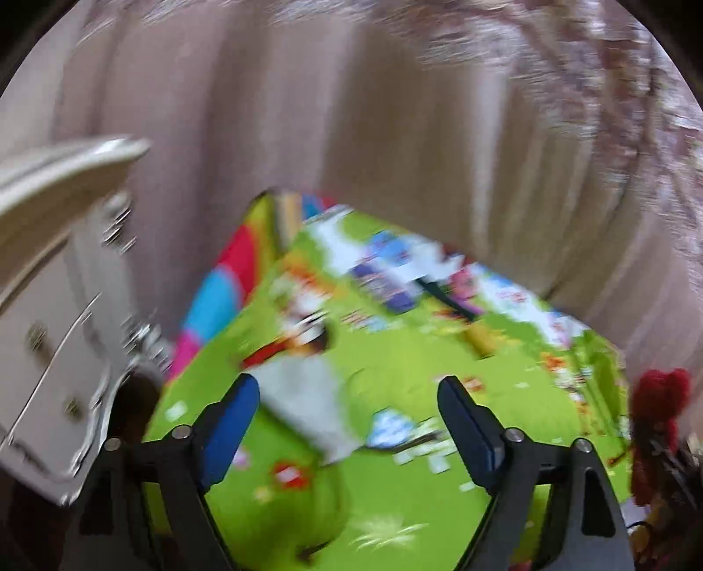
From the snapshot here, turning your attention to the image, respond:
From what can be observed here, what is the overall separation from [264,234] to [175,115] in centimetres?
33.3

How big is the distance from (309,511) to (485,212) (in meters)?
0.62

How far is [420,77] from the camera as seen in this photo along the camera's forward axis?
354 mm

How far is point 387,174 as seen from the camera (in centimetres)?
51.7

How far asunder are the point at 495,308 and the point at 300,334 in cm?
51.8

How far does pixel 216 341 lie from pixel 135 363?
33.8 cm

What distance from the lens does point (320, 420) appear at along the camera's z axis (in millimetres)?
213

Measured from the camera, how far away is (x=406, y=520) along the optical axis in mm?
179

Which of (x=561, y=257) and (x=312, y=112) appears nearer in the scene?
(x=312, y=112)

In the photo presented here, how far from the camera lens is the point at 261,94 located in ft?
1.13

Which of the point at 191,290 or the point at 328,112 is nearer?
the point at 328,112

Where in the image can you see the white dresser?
[53,316]

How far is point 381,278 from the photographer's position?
501 millimetres

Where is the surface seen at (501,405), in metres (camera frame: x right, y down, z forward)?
(0.234, 0.154, 0.340)

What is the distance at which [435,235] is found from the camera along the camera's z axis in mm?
601

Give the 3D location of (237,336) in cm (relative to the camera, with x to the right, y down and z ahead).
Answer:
(-10.4, 3.2, 24.3)

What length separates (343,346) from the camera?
35.0 cm

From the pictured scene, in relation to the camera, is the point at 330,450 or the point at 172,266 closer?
the point at 330,450
